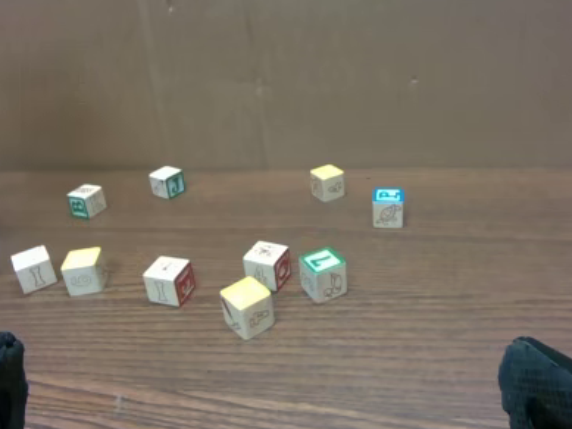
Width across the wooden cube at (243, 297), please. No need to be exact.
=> 4 cm
